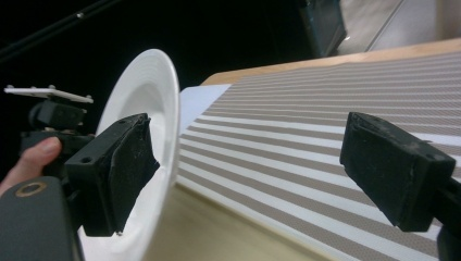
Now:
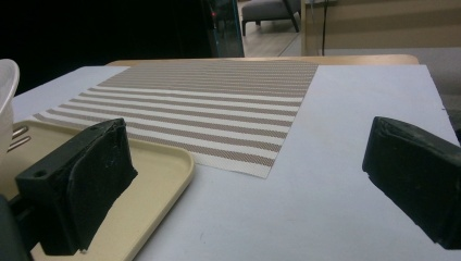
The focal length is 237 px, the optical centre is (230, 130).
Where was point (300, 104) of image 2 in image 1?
out of view
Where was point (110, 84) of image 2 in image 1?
[215, 112]
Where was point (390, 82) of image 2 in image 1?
out of view
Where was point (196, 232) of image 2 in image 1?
out of view
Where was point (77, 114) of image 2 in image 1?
[190, 158]
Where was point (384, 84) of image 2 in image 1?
out of view
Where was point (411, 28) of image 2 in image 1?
out of view
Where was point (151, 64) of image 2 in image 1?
[254, 79]
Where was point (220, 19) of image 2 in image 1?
out of view
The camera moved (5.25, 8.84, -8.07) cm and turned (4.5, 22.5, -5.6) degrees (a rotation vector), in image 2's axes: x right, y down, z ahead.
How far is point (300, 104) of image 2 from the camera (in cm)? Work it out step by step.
Match in image 1: out of view, so can't triangulate
Estimated depth ~ 30.8 cm
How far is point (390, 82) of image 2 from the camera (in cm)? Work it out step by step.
Match in image 1: out of view, so can't triangulate
Estimated depth ~ 31.3 cm
